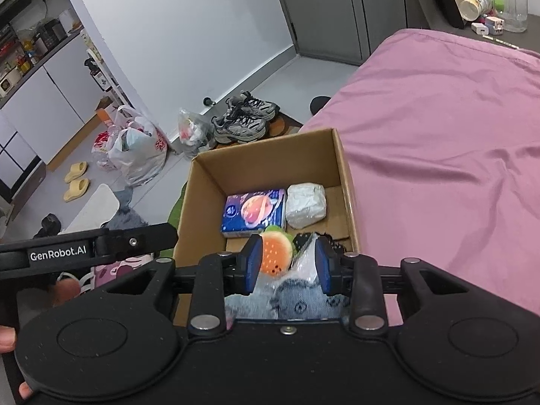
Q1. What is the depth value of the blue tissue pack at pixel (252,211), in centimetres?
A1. Maybe 31.0 cm.

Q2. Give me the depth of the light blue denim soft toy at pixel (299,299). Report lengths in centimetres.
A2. Roughly 18.9 cm.

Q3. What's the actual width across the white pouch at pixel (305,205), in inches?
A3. It's about 1.7 in across.

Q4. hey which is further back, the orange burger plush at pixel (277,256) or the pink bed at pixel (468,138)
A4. The more distant is the pink bed.

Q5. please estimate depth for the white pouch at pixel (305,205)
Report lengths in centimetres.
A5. Depth: 29.2 cm.

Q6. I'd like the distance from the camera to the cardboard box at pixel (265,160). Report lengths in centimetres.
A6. I'd say 29.9 cm.

